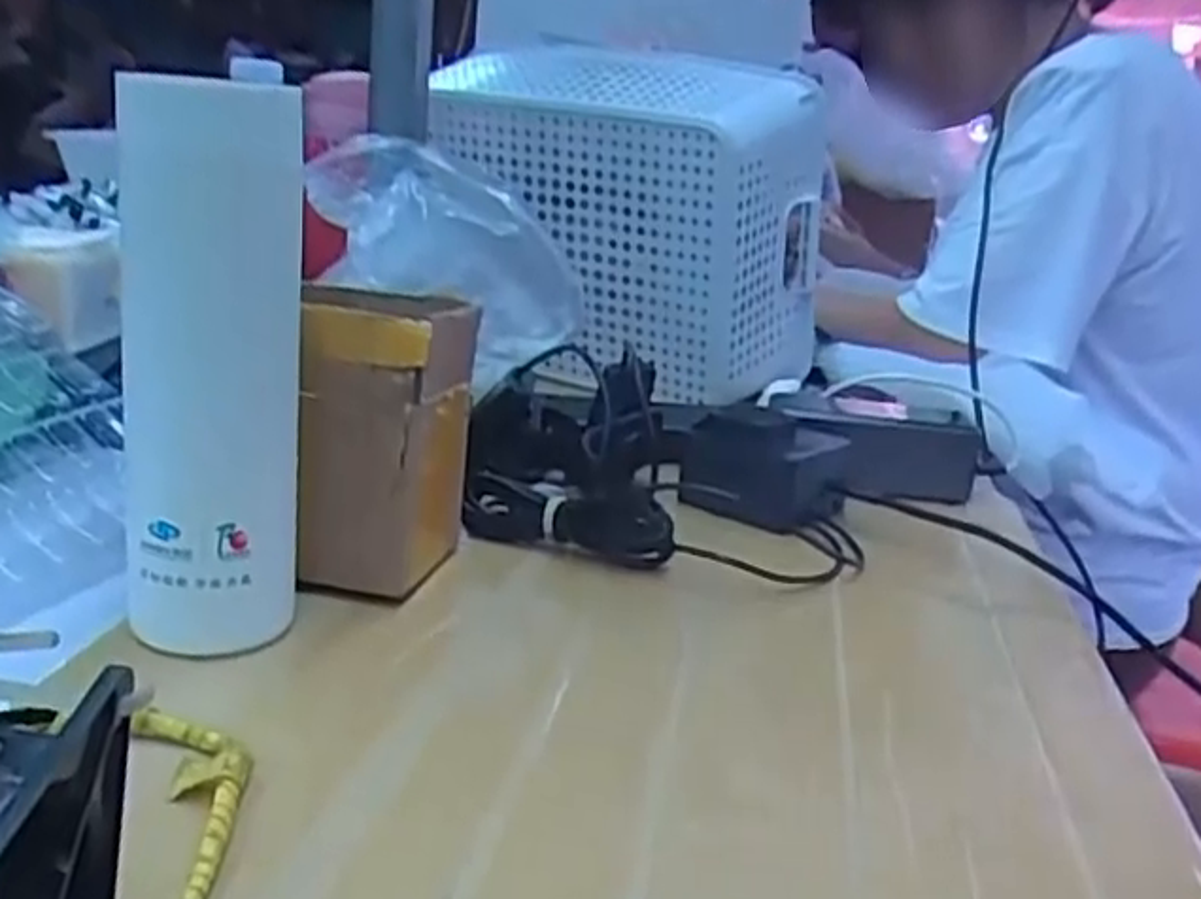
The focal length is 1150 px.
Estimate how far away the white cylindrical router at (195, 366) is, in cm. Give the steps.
Edges: (206, 79), (206, 657)
True size ~ 22.0 cm
Apparent size = 657 - 79 = 578 px
Distance from the camera = focal length * true size / apparent size = 1150 * 22.0 / 578 = 43.8 cm
